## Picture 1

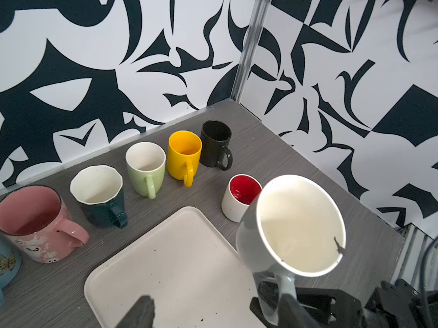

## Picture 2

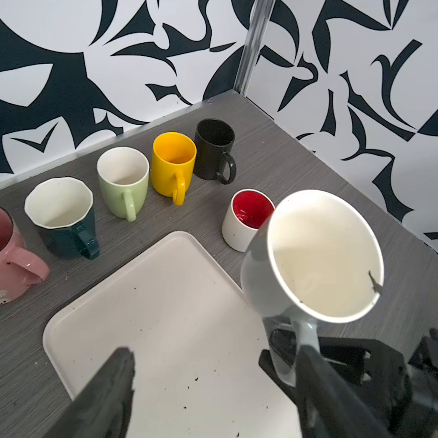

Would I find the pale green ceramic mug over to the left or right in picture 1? left
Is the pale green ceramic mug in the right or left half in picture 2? left
